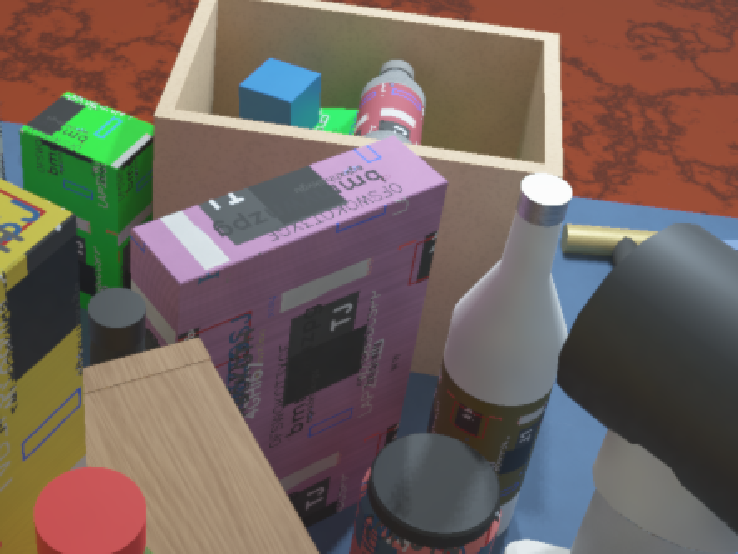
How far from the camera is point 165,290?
0.695 m

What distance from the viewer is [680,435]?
584 millimetres

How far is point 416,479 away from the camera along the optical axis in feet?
2.625

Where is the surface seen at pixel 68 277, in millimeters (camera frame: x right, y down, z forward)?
(-96, 0, 397)

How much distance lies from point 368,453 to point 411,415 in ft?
0.381

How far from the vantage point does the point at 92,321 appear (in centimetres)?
64.4

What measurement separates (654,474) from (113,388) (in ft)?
0.849

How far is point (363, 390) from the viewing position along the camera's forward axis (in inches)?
33.88

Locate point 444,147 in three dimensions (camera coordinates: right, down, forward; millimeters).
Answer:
(67, -116, 1140)

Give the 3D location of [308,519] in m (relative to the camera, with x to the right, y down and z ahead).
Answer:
(-0.044, 0.177, 0.924)

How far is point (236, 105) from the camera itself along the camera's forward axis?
1131 mm

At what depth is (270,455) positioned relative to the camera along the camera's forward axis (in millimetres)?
838

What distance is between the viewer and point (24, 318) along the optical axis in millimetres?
382

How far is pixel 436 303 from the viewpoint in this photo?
101.1 cm
